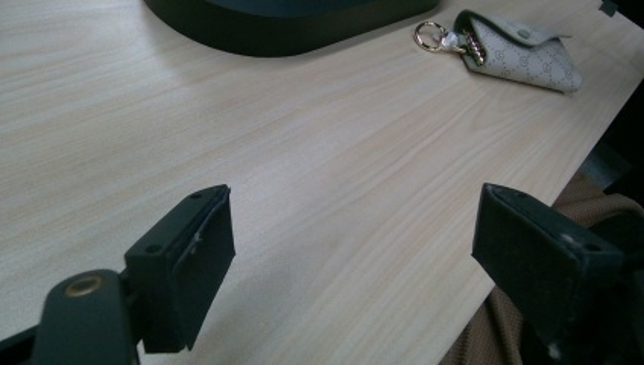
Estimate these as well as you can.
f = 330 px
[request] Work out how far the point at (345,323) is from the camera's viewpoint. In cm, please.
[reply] It's 14.5 cm away.
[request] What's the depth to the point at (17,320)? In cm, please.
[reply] 11.5 cm.
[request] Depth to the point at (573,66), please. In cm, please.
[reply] The point at (573,66) sits about 28.9 cm away.
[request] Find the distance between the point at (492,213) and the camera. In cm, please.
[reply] 8.8 cm.
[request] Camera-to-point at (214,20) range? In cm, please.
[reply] Roughly 19.0 cm.
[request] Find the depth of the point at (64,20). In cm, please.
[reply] I'd say 18.6 cm.
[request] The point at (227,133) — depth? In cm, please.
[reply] About 17.8 cm.
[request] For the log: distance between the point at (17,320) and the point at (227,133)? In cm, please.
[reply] 11.3 cm
